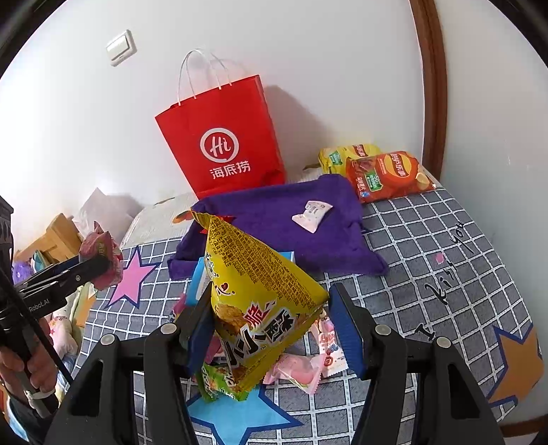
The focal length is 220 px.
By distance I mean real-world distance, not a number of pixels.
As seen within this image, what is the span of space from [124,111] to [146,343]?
0.657 m

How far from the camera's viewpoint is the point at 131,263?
0.459 metres

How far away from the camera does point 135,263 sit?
457 millimetres

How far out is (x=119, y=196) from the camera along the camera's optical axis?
63.9 cm

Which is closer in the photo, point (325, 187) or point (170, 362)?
point (170, 362)

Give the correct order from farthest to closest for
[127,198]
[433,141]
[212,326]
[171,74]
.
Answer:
[127,198], [433,141], [171,74], [212,326]

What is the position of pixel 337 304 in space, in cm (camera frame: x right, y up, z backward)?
(3.0, -3.8, -9.3)

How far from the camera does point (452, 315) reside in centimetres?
20.9

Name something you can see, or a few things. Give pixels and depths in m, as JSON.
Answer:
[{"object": "table", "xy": [431, 238], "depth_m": 0.316}, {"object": "yellow snack bag", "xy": [261, 298], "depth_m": 0.090}]

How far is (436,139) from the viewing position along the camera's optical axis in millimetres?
492

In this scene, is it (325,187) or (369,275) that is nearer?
(369,275)

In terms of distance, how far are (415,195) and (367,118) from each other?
0.259 m

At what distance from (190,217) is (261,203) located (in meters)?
0.201

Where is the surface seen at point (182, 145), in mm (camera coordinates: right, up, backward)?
(-201, 171, -429)

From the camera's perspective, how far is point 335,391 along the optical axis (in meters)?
0.194

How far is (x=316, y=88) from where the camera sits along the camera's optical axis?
0.464 m

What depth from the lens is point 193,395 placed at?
0.217 metres

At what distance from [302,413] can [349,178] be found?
0.434 m
